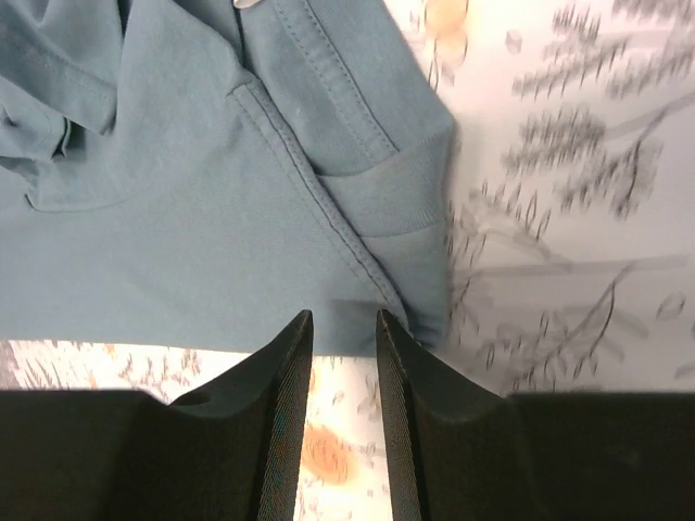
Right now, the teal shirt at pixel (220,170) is 8 centimetres from the gripper tips.
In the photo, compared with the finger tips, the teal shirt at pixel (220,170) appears higher.
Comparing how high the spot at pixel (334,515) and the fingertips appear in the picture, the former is lower.
